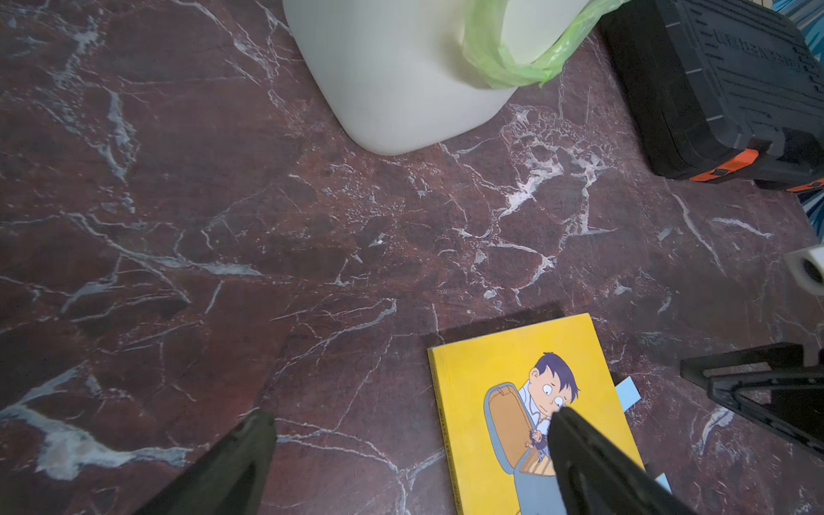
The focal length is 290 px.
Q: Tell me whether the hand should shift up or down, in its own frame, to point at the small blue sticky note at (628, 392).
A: down
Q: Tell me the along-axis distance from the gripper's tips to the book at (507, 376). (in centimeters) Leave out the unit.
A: 9.4
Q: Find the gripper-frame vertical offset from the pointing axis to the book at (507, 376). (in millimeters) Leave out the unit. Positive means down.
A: 86
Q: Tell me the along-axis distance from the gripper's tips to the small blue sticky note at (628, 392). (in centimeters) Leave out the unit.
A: 11.4
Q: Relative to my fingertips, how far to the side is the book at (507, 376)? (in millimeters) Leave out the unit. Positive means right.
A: 73
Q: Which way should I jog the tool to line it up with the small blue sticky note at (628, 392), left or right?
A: right
